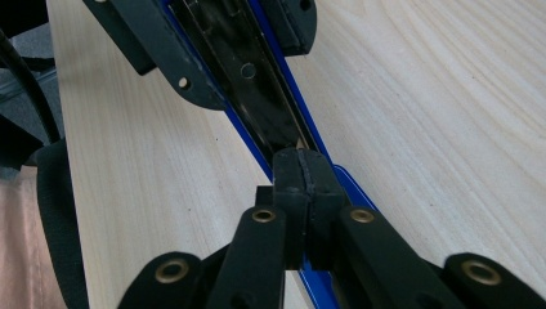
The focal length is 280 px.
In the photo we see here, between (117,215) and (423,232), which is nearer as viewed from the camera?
(423,232)

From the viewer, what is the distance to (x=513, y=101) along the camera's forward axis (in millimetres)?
157

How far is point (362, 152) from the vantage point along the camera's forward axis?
16.4 cm

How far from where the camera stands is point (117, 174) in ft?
0.63

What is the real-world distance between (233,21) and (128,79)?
0.18 metres

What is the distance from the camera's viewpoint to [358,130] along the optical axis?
0.554 feet

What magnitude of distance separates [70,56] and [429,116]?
0.948 feet

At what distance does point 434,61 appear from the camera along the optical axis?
17.5cm

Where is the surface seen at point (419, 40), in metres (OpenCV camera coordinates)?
(0.096, -0.075, 0.182)

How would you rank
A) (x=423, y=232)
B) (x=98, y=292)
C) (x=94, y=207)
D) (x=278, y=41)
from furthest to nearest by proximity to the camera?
(x=94, y=207)
(x=98, y=292)
(x=423, y=232)
(x=278, y=41)

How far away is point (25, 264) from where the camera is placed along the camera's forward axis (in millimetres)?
189

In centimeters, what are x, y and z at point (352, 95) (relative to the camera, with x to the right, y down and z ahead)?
(5.1, -3.7, 17.8)

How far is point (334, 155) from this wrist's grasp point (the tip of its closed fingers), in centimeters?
6.1

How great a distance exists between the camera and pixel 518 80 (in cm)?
16.0

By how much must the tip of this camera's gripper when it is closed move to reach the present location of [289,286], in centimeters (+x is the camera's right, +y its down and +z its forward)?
(0.0, 6.3, 3.3)

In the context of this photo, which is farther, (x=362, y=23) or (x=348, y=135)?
(x=362, y=23)

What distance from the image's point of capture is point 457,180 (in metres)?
0.15

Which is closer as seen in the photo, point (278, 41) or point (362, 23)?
point (278, 41)

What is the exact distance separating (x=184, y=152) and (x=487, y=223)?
0.578 ft

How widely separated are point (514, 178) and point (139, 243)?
8.36 inches

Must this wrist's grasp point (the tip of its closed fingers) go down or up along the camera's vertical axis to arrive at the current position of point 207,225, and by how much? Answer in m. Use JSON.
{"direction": "down", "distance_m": 0.036}

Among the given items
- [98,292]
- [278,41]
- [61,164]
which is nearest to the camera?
[278,41]

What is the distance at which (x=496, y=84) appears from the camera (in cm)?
16.2

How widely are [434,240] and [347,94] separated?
96 millimetres

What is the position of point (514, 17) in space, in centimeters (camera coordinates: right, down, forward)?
(15.2, -8.6, 17.5)

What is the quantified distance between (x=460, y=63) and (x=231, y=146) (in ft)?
0.50

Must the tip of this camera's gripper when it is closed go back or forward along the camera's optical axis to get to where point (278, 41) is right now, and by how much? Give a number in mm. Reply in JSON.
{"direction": "back", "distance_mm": 34}
